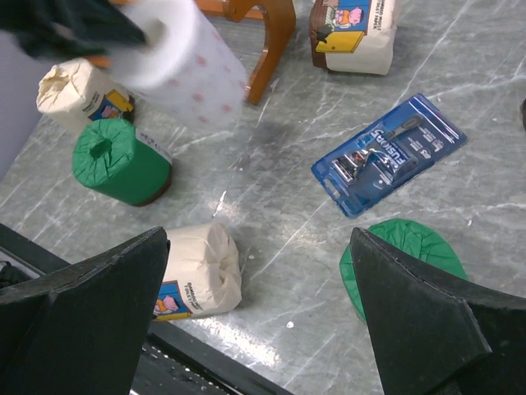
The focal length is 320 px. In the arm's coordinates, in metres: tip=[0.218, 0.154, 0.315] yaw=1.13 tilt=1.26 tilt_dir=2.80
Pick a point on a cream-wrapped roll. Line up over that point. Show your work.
Cream-wrapped roll: at (201, 281)
Spot straight below the gripper: (335, 291)
Error right in the image ≈ -0.137 m
Error up in the image ≈ 0.005 m
Image right, in the arm's axes = (cos(yaw), sin(yaw)) = (cos(1.13), sin(1.13)) = (0.427, 0.904)
Image up, in the arm's axes = (-sin(yaw), cos(yaw)) = (-0.904, 0.427)
Move = error right × image right + error up × image up = -0.137 × (0.427, 0.904) + 0.005 × (-0.904, 0.427) = (-0.063, -0.122) m
Goal = tip + move = (0.218, 0.154) + (-0.063, -0.122) = (0.155, 0.032) m
Length of the move = √((-0.063)² + (-0.122)²) = 0.137 m
Already lined up (within 0.02 m)? 0.137 ≥ 0.02, so no
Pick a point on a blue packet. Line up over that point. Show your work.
Blue packet: at (413, 136)
Spot straight below the gripper: (335, 291)
Error right in the image ≈ 0.127 m
Error up in the image ≈ 0.209 m
Image right, in the arm's axes = (cos(yaw), sin(yaw)) = (cos(1.13), sin(1.13)) = (0.427, 0.904)
Image up, in the arm's axes = (-sin(yaw), cos(yaw)) = (-0.904, 0.427)
Move = error right × image right + error up × image up = 0.127 × (0.427, 0.904) + 0.209 × (-0.904, 0.427) = (-0.135, 0.204) m
Goal = tip + move = (0.218, 0.154) + (-0.135, 0.204) = (0.083, 0.358) m
Length of the move = √((-0.135)² + 0.204²) = 0.245 m
Already lined up (within 0.02 m)? 0.245 ≥ 0.02, so no
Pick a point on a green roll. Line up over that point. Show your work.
Green roll: at (119, 162)
Spot straight below the gripper: (335, 291)
Error right in the image ≈ -0.273 m
Error up in the image ≈ 0.170 m
Image right, in the arm's axes = (cos(yaw), sin(yaw)) = (cos(1.13), sin(1.13)) = (0.427, 0.904)
Image up, in the arm's axes = (-sin(yaw), cos(yaw)) = (-0.904, 0.427)
Move = error right × image right + error up × image up = -0.273 × (0.427, 0.904) + 0.170 × (-0.904, 0.427) = (-0.270, -0.174) m
Goal = tip + move = (0.218, 0.154) + (-0.270, -0.174) = (-0.052, -0.020) m
Length of the move = √((-0.270)² + (-0.174)²) = 0.321 m
Already lined up (within 0.02 m)? 0.321 ≥ 0.02, so no
